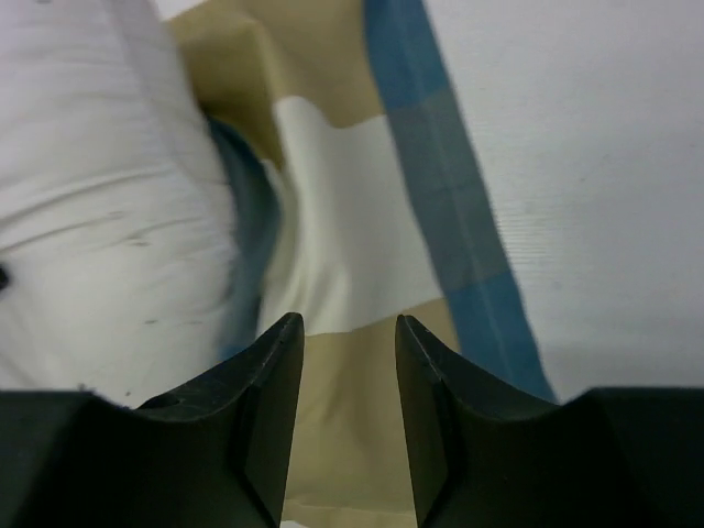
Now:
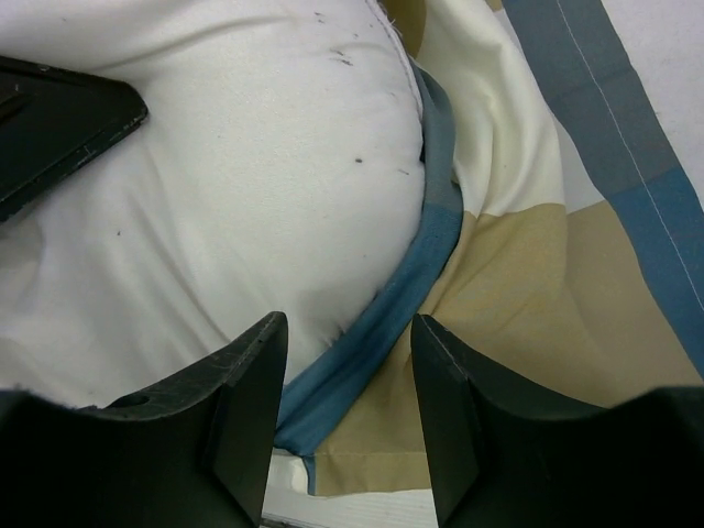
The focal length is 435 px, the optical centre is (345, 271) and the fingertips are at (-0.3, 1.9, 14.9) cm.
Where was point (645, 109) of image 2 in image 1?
[488, 219]
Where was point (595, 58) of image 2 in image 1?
[453, 168]
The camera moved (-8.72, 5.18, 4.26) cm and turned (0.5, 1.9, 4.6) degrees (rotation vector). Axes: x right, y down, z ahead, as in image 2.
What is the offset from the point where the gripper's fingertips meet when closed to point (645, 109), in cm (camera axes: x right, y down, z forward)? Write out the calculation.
Same point in image 1: (488, 219)
Lens distortion: small
Corrected for the turn = (488, 219) rotated by (-0.5, -1.9, -4.6) degrees = (468, 213)
Shift in x = 468 - 645 = -177 px
Pixels from centre = 468 - 345 = 123 px
Depth = (focal length * move right - pixels from centre * move ahead) / shift = (435 * (-8.72) - 123 * 4.26) / (-177) = (-3793.2 - 523.98) / (-177) = -4317.18 / (-177) = 24.4 cm
Right of the camera ~ 17.2 cm
Down from the camera ~ -9.4 cm
From the fingertips = (right, down, depth) - fingertips = (17.2, -9.4, 24.4) - (-0.3, 1.9, 14.9) = (17.5, -11.3, 9.5) cm
Between the fingers? no
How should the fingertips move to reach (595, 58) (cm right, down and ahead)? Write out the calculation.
Same point in image 1: (453, 168)
Lens distortion: small
Corrected for the turn = (453, 168) rotated by (-0.5, -1.9, -4.6) degrees = (429, 165)
Shift in x = 429 - 595 = -166 px
Pixels from centre = 429 - 345 = 84 px
Depth = (focal length * move right - pixels from centre * move ahead) / shift = (435 * (-8.72) - 84 * 4.26) / (-166) = (-3793.2 - 357.84) / (-166) = -4151.04 / (-166) = 25.0 cm
Right of the camera ~ 14.8 cm
Down from the camera ~ -12.6 cm
From the fingertips = (right, down, depth) - fingertips = (14.8, -12.6, 25.0) - (-0.3, 1.9, 14.9) = (15.1, -14.5, 10.1) cm
Between the fingers? no
